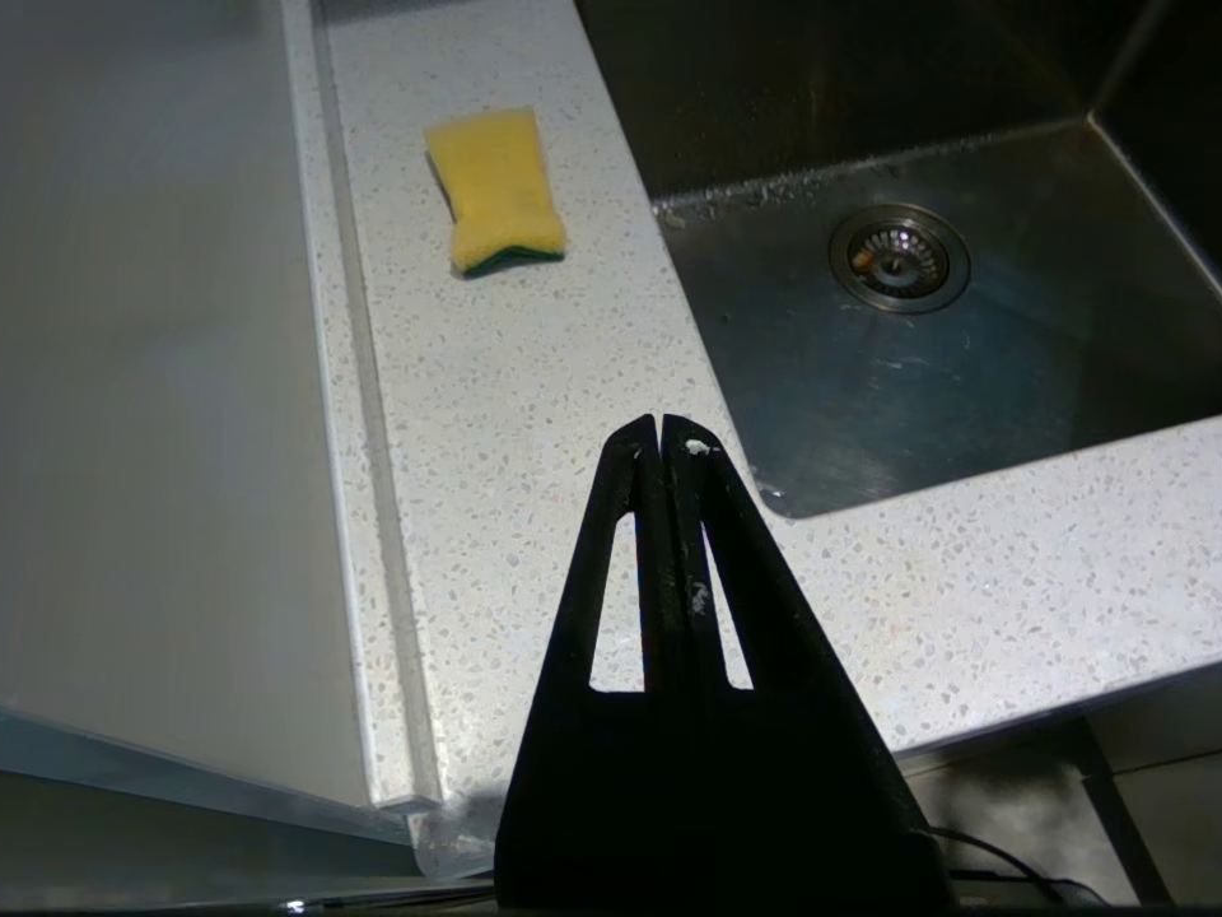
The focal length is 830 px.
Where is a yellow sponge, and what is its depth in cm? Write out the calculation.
Location: (493, 185)
Endpoints: (447, 202), (548, 180)
Apparent span = √((548 − 447)² + (202 − 180)²) = 103 px
Real span ≈ 5.2 cm
Distance from the camera = focal length × real span ÷ apparent span = 830 × 5.2 ÷ 103 = 41.9 cm
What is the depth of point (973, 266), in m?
0.691
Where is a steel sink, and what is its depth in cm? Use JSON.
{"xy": [923, 357], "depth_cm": 65.1}
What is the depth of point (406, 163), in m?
0.452
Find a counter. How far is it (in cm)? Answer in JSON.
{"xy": [493, 381], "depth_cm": 38.1}
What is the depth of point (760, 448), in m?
0.616
